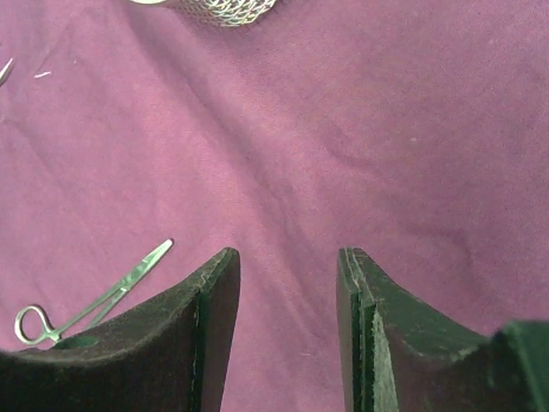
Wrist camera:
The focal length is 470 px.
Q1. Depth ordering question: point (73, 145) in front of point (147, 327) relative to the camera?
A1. nope

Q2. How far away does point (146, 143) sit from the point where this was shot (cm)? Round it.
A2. about 26 centimeters

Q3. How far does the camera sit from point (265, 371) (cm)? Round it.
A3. about 24 centimeters

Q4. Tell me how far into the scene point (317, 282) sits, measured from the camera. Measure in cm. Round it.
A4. about 22 centimeters

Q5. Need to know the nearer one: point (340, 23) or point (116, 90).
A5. point (340, 23)

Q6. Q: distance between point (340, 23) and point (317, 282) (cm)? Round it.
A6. about 12 centimeters

